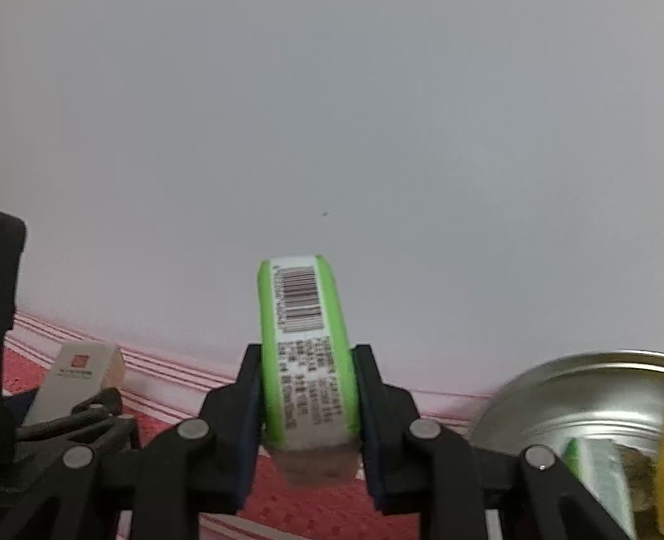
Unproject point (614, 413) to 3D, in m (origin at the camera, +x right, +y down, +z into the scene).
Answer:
(0.226, 0.116, 0.232)

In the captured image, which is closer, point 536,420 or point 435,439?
point 435,439

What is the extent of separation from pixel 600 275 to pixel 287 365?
0.313 metres

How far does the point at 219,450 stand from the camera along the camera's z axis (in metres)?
0.073

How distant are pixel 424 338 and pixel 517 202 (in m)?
0.151

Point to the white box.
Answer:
[78, 377]

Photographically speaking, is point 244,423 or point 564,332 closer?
point 244,423

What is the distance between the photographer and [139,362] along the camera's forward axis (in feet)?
1.173

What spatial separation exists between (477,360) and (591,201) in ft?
0.590

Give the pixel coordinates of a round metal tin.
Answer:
(569, 396)

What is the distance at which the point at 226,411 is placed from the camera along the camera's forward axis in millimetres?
85

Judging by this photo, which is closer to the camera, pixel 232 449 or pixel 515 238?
pixel 232 449

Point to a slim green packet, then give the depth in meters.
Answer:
[305,320], 0.113 meters

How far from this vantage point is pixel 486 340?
33.8cm

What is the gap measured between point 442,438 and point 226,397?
52mm

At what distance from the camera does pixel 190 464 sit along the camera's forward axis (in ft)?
0.220

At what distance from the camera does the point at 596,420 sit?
0.773ft

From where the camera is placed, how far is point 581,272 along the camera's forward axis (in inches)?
11.47

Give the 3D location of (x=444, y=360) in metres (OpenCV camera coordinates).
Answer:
(0.109, 0.088, 0.357)

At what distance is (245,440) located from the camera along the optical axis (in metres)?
0.077
